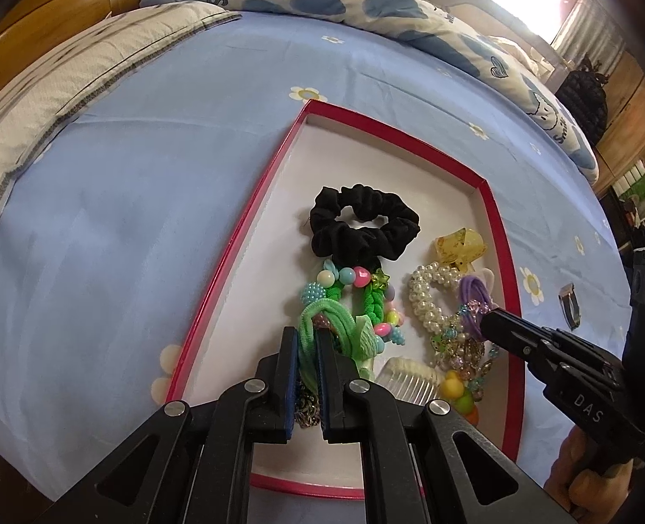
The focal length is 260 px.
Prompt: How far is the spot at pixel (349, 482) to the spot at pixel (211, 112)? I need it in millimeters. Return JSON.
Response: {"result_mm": 314}

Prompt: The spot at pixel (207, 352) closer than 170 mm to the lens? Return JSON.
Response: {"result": true}

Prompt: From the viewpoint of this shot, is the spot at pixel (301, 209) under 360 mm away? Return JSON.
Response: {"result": true}

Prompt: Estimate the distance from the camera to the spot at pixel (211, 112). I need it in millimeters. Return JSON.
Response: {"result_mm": 212}

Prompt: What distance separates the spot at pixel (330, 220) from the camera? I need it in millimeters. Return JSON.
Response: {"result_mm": 158}

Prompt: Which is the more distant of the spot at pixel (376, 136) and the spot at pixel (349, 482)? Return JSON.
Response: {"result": "spot at pixel (376, 136)"}

